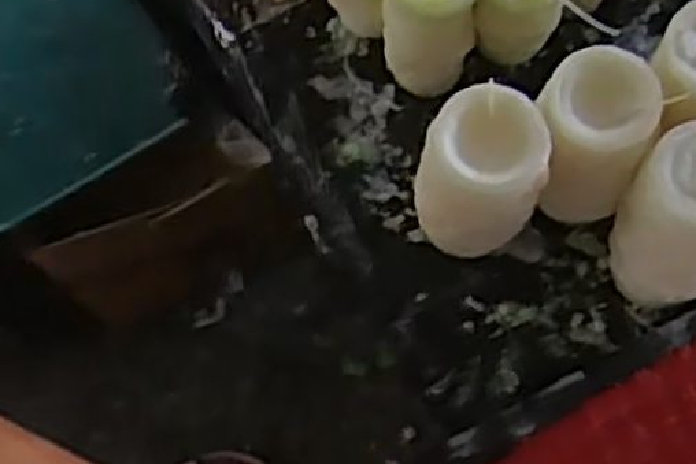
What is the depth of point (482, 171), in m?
0.551
